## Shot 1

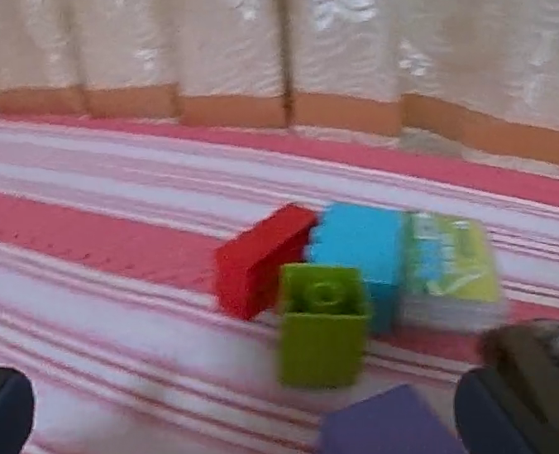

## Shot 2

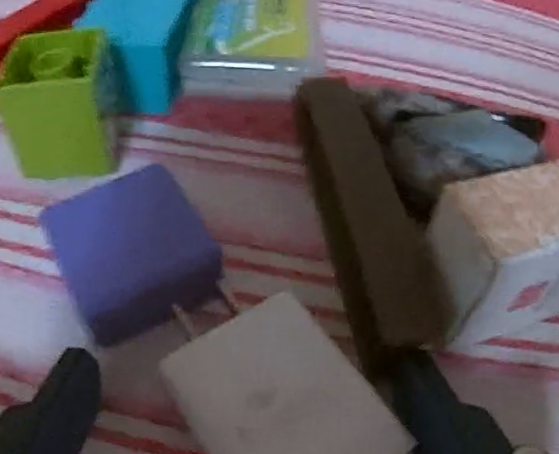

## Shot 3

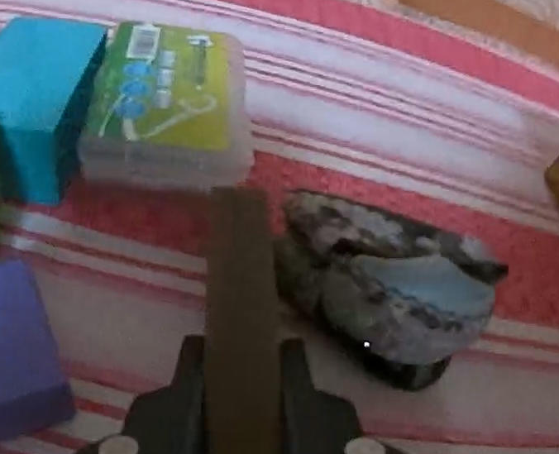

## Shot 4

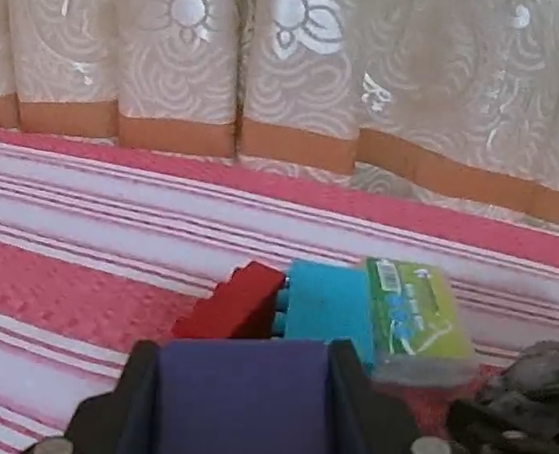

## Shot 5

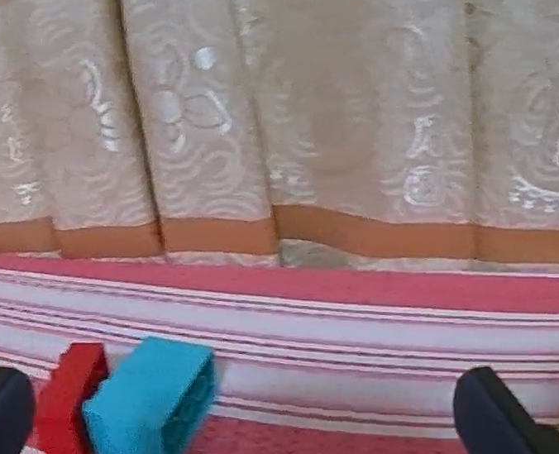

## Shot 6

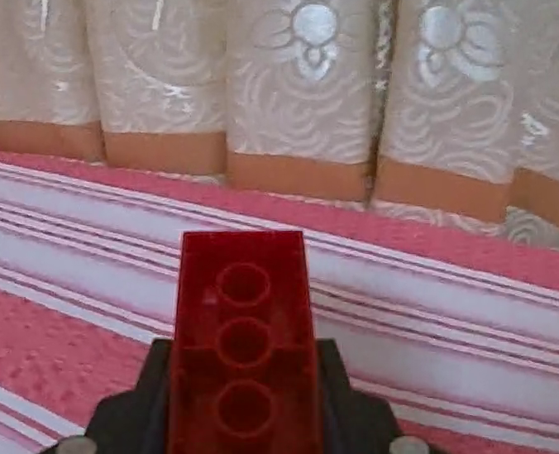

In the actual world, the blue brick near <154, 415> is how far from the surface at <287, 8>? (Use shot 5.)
281 millimetres.

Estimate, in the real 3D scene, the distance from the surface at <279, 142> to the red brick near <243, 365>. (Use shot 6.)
227 millimetres.

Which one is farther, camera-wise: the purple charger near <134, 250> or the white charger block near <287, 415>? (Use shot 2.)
The purple charger.

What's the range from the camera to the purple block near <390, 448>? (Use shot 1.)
155 millimetres.

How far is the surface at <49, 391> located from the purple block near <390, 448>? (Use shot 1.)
138 millimetres.

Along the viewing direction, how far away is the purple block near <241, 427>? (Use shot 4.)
101 millimetres.

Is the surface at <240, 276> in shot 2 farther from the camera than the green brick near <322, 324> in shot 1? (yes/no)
No.

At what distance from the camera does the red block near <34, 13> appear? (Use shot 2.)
171 millimetres.

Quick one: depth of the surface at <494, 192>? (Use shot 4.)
387 millimetres.

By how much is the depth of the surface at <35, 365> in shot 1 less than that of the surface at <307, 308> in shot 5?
137 millimetres.

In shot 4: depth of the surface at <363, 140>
405 millimetres.

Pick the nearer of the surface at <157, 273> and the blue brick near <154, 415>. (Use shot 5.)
The blue brick near <154, 415>.

